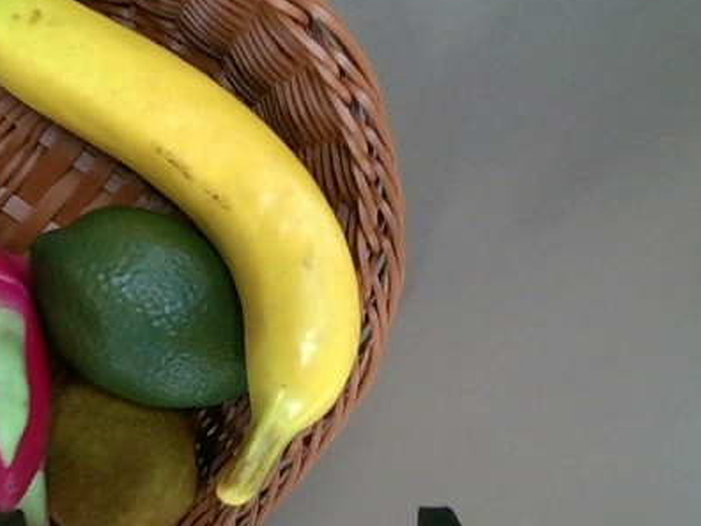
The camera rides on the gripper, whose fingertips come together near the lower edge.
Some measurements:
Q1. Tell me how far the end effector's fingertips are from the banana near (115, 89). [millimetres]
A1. Approximately 133 mm

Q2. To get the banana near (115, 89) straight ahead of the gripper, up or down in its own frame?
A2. Up

